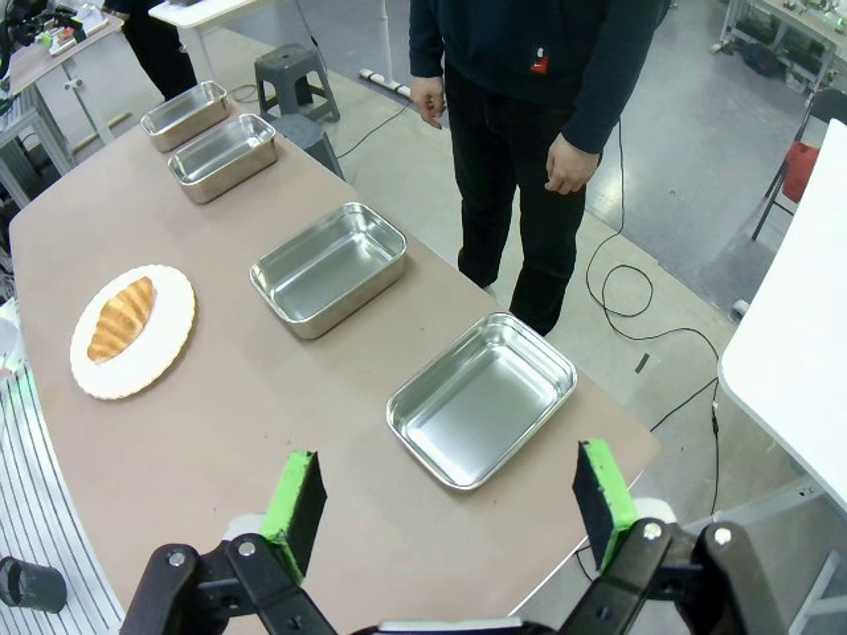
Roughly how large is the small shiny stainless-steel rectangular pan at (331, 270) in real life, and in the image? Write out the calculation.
Real span ≈ 19.0 cm
Edge pixels: (274, 308), (391, 225)
Span in pixels = √((391 - 274)² + (308 - 225)²) = 143 px
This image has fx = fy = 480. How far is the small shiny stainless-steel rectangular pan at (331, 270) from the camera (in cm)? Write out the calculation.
Distance = focal length · real span / span in pixels = 480 · 19.0 / 143 = 63.8 cm
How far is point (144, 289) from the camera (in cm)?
61.6
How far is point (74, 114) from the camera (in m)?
2.679
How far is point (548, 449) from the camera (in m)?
0.498
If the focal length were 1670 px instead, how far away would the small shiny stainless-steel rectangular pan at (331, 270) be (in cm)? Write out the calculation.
Distance = focal length · real span / span in pixels = 1670 · 19.0 / 143 = 221.9 cm
